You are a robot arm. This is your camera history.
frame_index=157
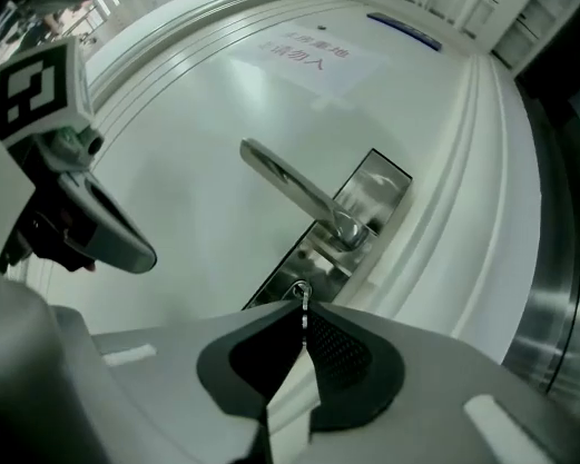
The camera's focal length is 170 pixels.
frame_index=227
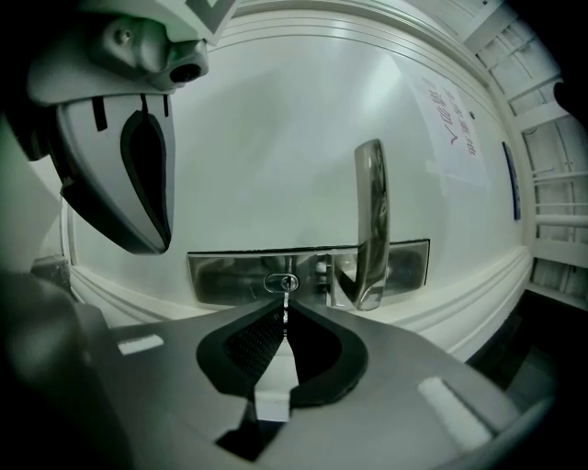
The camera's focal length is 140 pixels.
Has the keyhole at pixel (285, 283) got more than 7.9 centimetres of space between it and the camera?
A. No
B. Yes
B. Yes
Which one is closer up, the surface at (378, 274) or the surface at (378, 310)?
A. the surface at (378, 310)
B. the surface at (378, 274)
B. the surface at (378, 274)
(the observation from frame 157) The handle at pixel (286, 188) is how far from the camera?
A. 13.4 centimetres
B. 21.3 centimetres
A. 13.4 centimetres
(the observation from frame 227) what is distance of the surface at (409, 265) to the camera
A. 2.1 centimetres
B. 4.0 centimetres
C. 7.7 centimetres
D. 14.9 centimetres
D. 14.9 centimetres
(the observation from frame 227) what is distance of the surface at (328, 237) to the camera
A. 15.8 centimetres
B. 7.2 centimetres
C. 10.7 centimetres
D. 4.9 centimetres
A. 15.8 centimetres
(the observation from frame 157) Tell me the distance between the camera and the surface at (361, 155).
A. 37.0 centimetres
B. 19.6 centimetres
B. 19.6 centimetres
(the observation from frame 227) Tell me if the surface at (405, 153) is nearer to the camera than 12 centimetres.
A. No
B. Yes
A. No
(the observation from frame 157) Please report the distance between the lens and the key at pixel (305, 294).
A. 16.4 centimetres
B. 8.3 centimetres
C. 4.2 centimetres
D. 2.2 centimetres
A. 16.4 centimetres
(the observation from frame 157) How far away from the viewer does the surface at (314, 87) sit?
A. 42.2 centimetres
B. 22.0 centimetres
B. 22.0 centimetres
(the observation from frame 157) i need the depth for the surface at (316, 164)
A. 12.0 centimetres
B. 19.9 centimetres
B. 19.9 centimetres
